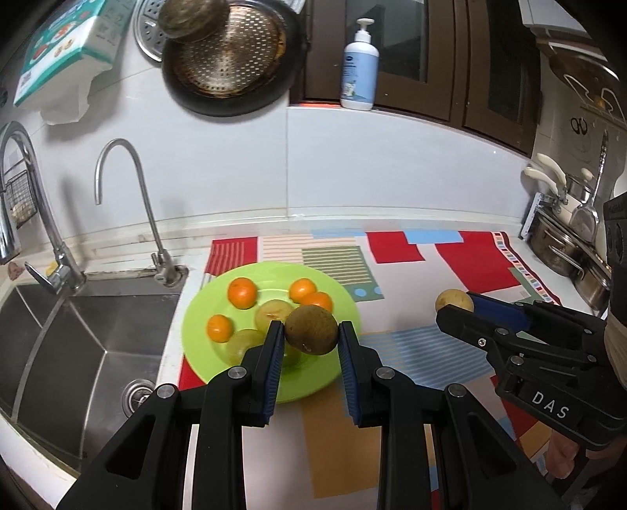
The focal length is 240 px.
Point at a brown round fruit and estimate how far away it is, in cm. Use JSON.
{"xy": [310, 326], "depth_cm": 11.1}
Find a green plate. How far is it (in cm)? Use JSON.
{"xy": [273, 278], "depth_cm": 35.5}
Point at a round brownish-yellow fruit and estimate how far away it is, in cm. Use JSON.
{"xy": [451, 296], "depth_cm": 14.2}
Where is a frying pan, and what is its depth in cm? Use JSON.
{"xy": [236, 71], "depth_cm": 24.5}
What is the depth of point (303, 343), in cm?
11.1
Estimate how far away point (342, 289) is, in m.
0.331
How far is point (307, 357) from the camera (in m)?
0.256
